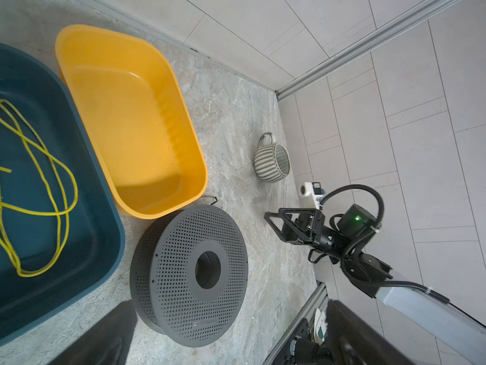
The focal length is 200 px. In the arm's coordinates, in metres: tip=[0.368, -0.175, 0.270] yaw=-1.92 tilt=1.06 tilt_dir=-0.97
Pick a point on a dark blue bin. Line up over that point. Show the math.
Dark blue bin: pixel (0, 303)
Where the gripper would land: (98, 288)
Gap right in the picture ≈ -0.071 m
Gap up in the picture ≈ -0.011 m
Picture right, in the arm's axes = (cos(yaw), sin(yaw)) = (cos(-1.92), sin(-1.92)) = (-0.342, -0.940)
Picture up, in the arm's axes = (-sin(yaw), cos(yaw)) = (0.940, -0.342)
Move = gap right × picture right + gap up × picture up = -0.071 × (-0.342, -0.940) + (-0.011) × (0.940, -0.342) = (0.014, 0.071) m
Goal = tip + move = (0.368, -0.175) + (0.014, 0.071) = (0.382, -0.104) m
Distance to move = √(0.014² + 0.071²) = 0.072 m
Lined up already (within 0.02 m)? 0.072 ≥ 0.02, so no
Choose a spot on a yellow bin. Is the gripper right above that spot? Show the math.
Yellow bin: pixel (118, 74)
Where the gripper would land: (98, 288)
Gap right in the picture ≈ -0.012 m (as if seen from straight overhead; perspective puts the point's pixel right of the landing spot)
Gap up in the picture ≈ 0.303 m
Picture right, in the arm's axes = (cos(yaw), sin(yaw)) = (cos(-1.92), sin(-1.92)) = (-0.342, -0.940)
Picture up, in the arm's axes = (-sin(yaw), cos(yaw)) = (0.940, -0.342)
Move = gap right × picture right + gap up × picture up = -0.012 × (-0.342, -0.940) + 0.303 × (0.940, -0.342) = (0.289, -0.092) m
Goal = tip + move = (0.368, -0.175) + (0.289, -0.092) = (0.657, -0.267) m
Distance to move = √(0.289² + (-0.092)²) = 0.303 m
Lined up (within 0.02 m)? 0.303 ≥ 0.02, so no
